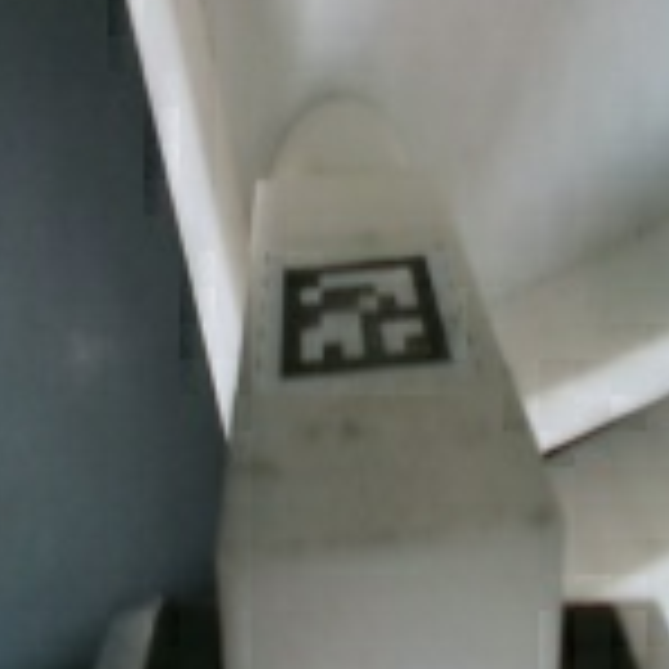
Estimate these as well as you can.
### what is the distance from camera to the point at (101, 639) minus the distance to the point at (114, 2)
In millimetres, please.
By about 34 mm.

### Need depth of the point at (567, 222) from the camera. In millimetres, please.
It's roughly 154 mm from the lens.

### Can you measure the point at (114, 2) to the point at (567, 222)? In millimetres, please.
~98 mm

### Tell me how far into the scene the point at (51, 325) sits, measured from the camera. In millimetres, please.
I'd estimate 155 mm.

